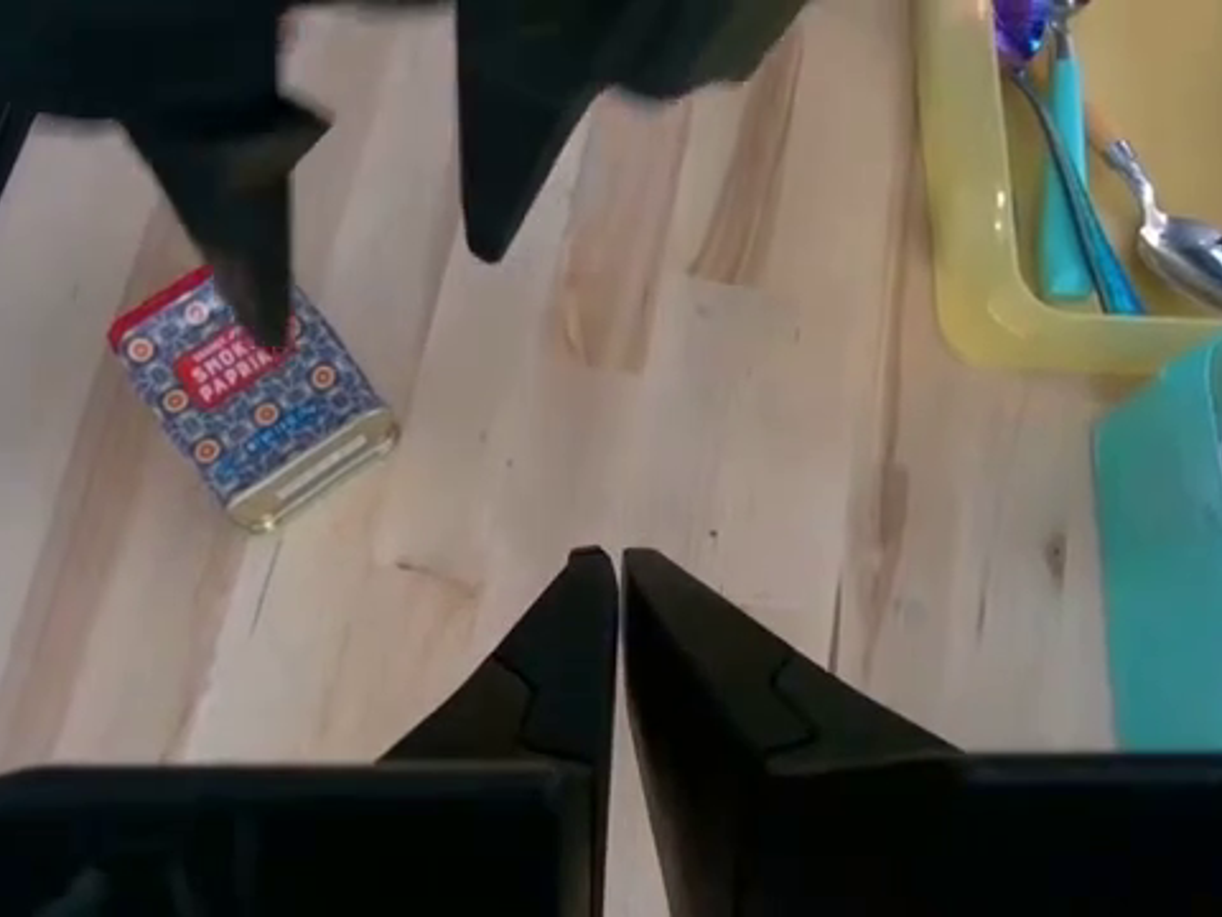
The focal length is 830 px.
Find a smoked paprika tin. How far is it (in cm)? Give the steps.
Pixel: (273, 416)
Endpoints: (181, 281), (323, 489)
Size in the image = √((323 − 181)² + (489 − 281)²) = 252 px
Physical size ≈ 8.6 cm
Distance from the camera = focal length × physical size / size in the image = 830 × 8.6 / 252 = 28.3 cm
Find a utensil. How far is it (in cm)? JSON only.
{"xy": [1207, 266], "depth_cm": 33.2}
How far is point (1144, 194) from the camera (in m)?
0.352
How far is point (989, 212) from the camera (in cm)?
29.8
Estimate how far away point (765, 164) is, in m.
0.358
